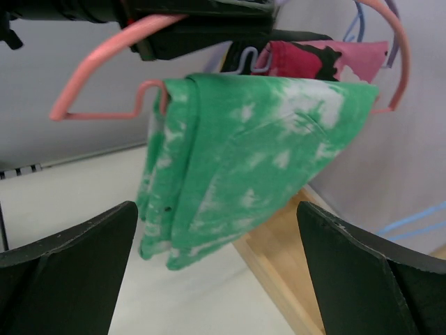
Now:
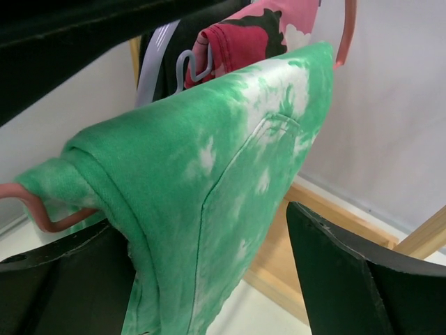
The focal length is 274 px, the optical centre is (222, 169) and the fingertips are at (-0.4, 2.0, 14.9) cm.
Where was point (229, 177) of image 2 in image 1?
[255, 134]
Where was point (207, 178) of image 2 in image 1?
[241, 123]
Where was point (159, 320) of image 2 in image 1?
[181, 189]
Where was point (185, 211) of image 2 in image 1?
[221, 132]
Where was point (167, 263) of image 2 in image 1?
[199, 150]
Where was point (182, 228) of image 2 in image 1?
[216, 140]
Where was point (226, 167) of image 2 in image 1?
[255, 126]
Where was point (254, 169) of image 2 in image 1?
[276, 142]
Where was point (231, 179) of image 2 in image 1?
[256, 136]
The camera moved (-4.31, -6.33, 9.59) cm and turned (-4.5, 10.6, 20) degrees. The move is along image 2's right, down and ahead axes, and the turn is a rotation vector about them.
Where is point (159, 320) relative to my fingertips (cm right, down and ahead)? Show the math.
In image 1: (181, 189)
Lens distortion: small
With the camera's turn undone = (181, 189) rotated by (4.5, -10.6, -20) degrees = (135, 191)
Parallax in y = 191 - 320 = -129 px
Pixels from centre = 191 - 169 = 22 px
Depth = (focal length * move down - pixels from centre * move ahead) / parallax = (274 * (-6.33) - 22 * 9.59) / (-129) = (-1734.42 - 210.98) / (-129) = -1945.4 / (-129) = 15.1 cm
Right of the camera = (x - centre x) * depth / focal length = (159 - 222) * 15.1 / 274 = -3.5 cm
Down from the camera = (y - centre y) * depth / focal length = (320 - 169) * 15.1 / 274 = 8.3 cm
Offset = (right, down, depth) - fingertips = (-3.5, 8.3, 15.1) - (-0.4, 2.0, 14.9) = (-3.1, 6.3, 0.2) cm
Between the fingers? no
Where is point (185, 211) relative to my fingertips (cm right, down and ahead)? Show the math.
In image 1: (221, 132)
Lens distortion: small
With the camera's turn undone = (221, 132) rotated by (4.5, -10.6, -20) degrees = (153, 121)
Parallax in y = 121 - 211 = -90 px
Pixels from centre = 121 - 169 = -48 px
Depth = (focal length * move down - pixels from centre * move ahead) / parallax = (274 * (-6.33) - (-48) * 9.59) / (-90) = (-1734.42 - (-460.32)) / (-90) = -1274.1 / (-90) = 14.2 cm
Right of the camera = (x - centre x) * depth / focal length = (185 - 222) * 14.2 / 274 = -1.9 cm
Down from the camera = (y - centre y) * depth / focal length = (211 - 169) * 14.2 / 274 = 2.2 cm
Offset = (right, down, depth) - fingertips = (-1.9, 2.2, 14.2) - (-0.4, 2.0, 14.9) = (-1.5, 0.2, -0.7) cm
Between the fingers? yes
